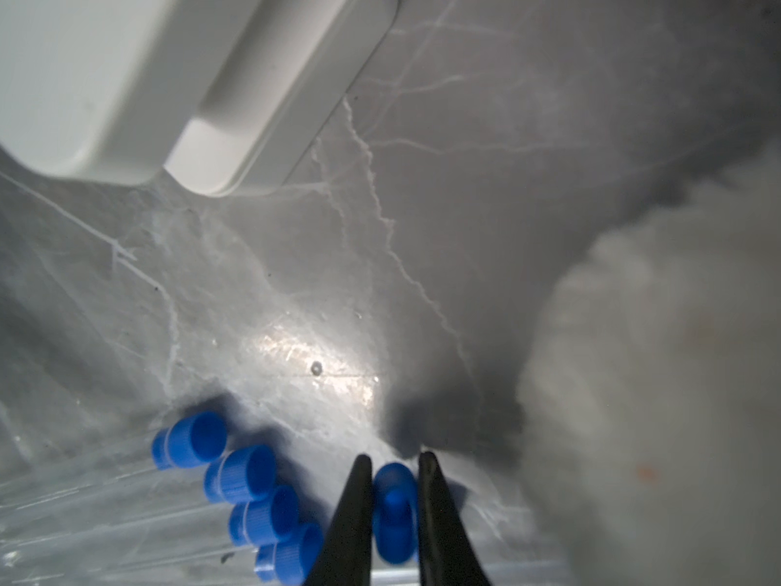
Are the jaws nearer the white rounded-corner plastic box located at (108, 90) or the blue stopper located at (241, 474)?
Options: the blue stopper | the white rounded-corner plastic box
the blue stopper
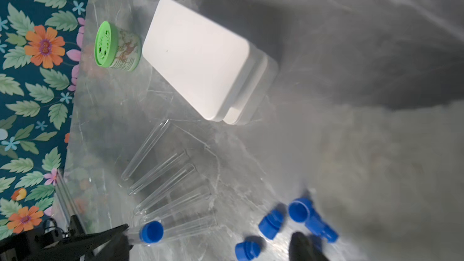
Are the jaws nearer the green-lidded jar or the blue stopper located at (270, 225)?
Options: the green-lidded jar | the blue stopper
the blue stopper
